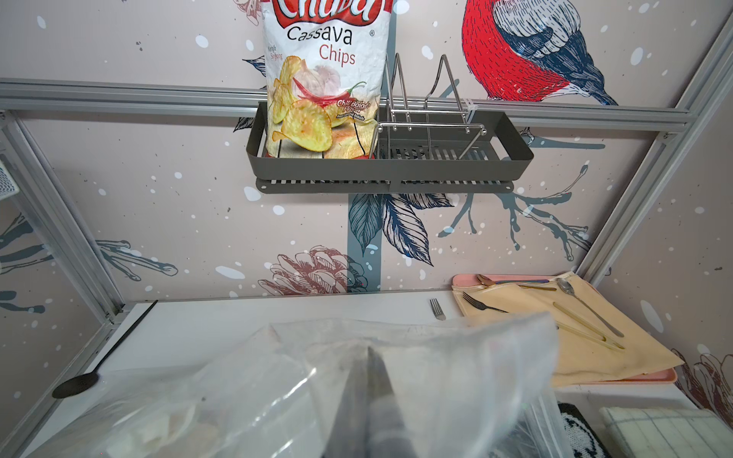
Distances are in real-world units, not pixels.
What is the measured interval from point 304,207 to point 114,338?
1.483ft

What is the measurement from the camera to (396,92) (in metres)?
0.448

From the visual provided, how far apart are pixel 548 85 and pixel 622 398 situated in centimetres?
55.5

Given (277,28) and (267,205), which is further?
(267,205)

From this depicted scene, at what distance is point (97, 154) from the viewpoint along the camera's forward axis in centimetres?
46.3

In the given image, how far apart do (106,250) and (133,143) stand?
0.256m

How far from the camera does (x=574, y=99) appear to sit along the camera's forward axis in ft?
1.644

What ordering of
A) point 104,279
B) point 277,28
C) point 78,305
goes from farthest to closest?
1. point 104,279
2. point 78,305
3. point 277,28

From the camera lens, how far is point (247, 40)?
0.403 m

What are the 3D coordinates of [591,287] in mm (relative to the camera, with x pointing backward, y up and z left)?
(-670, -156, -591)

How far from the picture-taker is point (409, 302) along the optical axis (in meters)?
0.626

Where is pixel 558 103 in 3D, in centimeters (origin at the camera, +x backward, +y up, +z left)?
(-45.9, 20.2, -34.6)

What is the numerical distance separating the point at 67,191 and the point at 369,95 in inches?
23.63

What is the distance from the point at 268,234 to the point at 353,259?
0.676ft

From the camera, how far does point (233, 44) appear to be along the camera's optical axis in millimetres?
403

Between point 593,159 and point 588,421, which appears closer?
point 588,421

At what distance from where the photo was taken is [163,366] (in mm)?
479

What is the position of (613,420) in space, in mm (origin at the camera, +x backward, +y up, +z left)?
(-387, -278, -376)

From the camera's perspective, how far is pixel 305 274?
0.640 m

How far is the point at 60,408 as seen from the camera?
1.367 feet

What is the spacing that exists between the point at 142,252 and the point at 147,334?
165 millimetres

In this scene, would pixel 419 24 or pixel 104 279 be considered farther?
pixel 104 279

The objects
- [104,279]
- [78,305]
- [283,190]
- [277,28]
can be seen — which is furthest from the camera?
[104,279]
